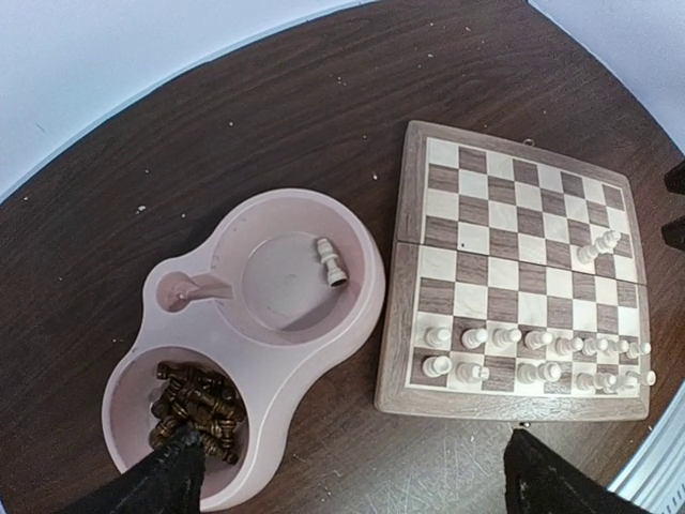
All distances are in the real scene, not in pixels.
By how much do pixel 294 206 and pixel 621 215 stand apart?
1.175 ft

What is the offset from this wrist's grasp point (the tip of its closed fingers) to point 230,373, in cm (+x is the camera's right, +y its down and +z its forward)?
(-9.0, 2.4, 15.2)

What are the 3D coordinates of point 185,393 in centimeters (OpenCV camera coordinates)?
(-13.2, 9.9, 25.3)

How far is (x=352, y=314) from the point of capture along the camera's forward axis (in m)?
0.263

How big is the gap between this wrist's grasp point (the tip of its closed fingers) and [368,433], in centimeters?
20.7

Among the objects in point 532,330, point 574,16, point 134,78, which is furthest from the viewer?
point 574,16

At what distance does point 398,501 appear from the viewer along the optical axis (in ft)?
0.860

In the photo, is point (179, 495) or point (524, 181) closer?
point (179, 495)

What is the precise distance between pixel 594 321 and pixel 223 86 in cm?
49.9

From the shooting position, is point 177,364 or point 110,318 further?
point 110,318

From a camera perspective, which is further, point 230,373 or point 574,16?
point 574,16

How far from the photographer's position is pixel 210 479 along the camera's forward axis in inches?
9.66

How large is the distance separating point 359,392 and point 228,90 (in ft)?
1.240

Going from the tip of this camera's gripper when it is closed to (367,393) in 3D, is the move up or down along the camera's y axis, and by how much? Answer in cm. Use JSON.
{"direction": "down", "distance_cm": 5.3}

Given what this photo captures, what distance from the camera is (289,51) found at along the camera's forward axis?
423mm

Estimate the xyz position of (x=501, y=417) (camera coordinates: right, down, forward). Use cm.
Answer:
(12.4, 12.4, 26.5)

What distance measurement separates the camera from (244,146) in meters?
0.368

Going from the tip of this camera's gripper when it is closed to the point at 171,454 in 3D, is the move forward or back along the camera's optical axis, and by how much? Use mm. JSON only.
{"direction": "back", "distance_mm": 18}

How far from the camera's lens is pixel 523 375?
0.269 meters

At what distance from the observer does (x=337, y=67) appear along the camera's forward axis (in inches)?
16.24

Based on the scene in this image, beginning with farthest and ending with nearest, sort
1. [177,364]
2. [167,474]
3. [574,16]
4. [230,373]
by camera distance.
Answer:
[574,16]
[177,364]
[230,373]
[167,474]

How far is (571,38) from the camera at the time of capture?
48.4 centimetres

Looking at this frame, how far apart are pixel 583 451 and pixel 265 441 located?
299mm

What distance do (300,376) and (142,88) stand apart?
0.436m

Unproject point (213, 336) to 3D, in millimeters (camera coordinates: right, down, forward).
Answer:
(-104, 52, 253)

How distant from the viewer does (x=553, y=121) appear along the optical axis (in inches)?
15.86
